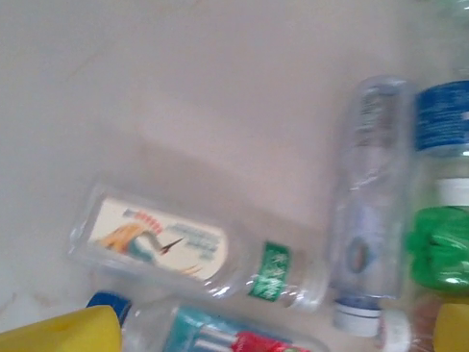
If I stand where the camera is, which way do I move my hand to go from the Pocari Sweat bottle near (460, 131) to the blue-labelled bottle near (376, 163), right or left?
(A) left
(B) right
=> A
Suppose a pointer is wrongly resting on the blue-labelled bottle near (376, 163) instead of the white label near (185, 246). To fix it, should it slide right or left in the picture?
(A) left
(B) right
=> A
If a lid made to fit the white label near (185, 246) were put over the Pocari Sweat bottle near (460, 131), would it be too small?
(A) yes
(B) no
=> A
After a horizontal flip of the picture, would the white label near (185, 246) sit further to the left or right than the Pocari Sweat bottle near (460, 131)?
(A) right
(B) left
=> A
